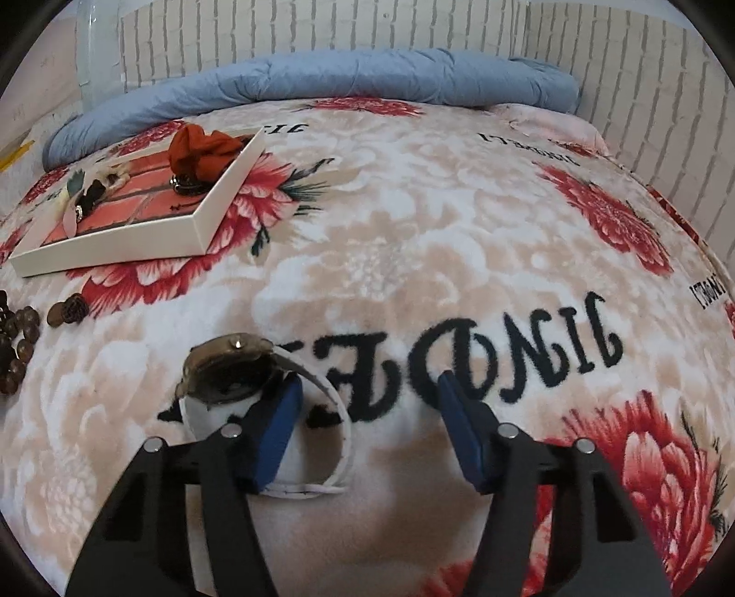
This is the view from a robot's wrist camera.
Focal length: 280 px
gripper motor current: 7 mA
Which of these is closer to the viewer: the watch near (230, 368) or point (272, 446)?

point (272, 446)

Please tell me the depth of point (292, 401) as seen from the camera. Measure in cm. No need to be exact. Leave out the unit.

10

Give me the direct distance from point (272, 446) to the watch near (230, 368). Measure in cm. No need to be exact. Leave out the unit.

4

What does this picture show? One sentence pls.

A gripper reaches toward a watch on a floral blanket, with a shallow box of small accessories and some brown beads off to the left.

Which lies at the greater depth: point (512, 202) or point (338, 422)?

point (512, 202)

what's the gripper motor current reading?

7 mA

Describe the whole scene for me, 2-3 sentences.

A two-fingered gripper is over a bed covered with a beige blanket with red flowers and black lettering, with a watch on a pale strap by the left finger. To the left are a shallow white-sided box holding an orange scrunchie and other small items, plus some brown beads. A long light blue roll of fabric lies along the back, in front of a patterned wall.

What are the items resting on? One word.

Blanket

